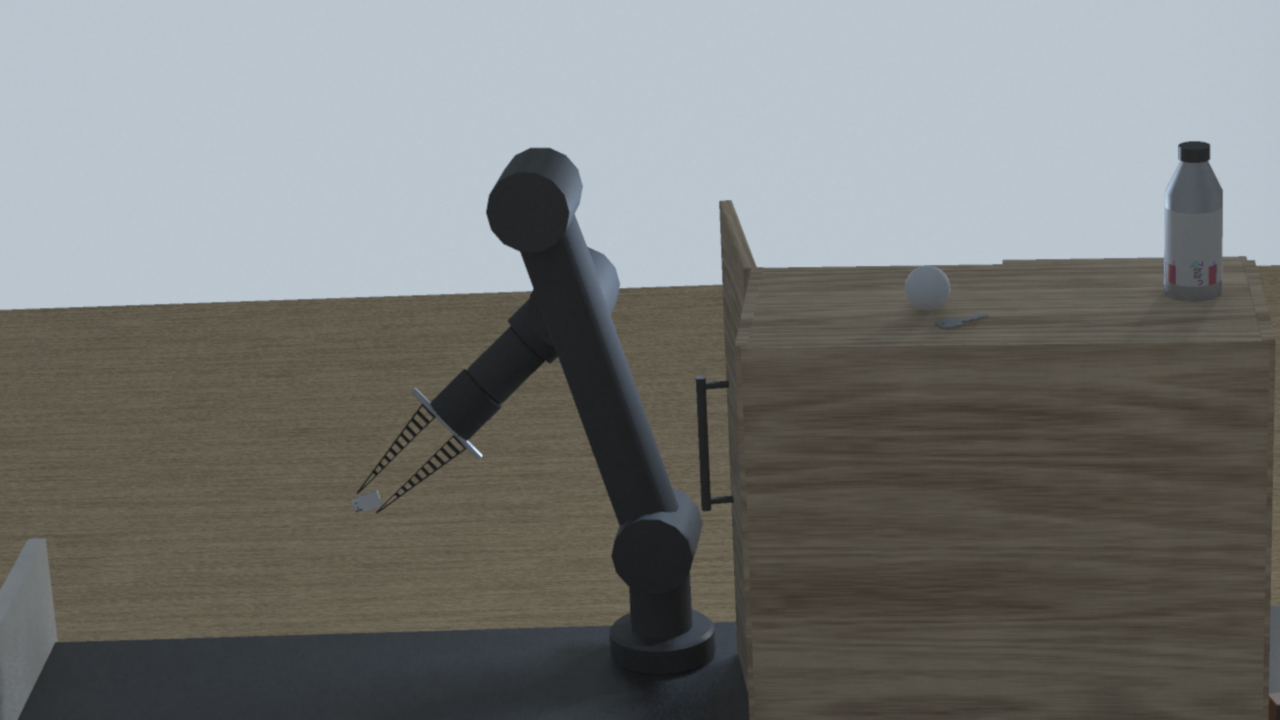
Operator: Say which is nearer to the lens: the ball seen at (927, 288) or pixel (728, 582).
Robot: Closer: the ball seen at (927, 288)
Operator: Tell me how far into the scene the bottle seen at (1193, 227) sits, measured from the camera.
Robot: About 302 cm from the camera.
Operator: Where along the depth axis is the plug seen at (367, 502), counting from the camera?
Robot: The camera is 359 cm from the plug seen at (367, 502).
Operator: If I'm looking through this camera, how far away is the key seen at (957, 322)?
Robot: Roughly 301 cm.
